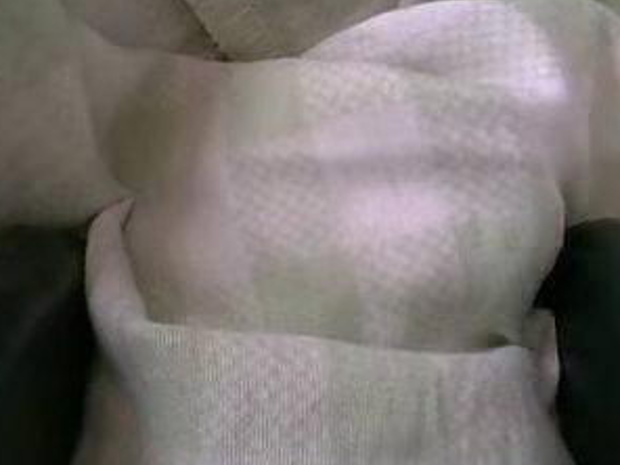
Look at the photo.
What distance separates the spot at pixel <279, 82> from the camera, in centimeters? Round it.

Roughly 9 centimeters.

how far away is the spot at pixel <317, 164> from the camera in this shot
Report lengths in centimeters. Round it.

It's roughly 8 centimeters from the lens.

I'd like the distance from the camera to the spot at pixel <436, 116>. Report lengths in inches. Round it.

The depth is 3 inches.

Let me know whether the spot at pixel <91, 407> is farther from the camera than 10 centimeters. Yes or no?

no

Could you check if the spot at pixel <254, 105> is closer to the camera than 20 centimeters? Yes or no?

yes

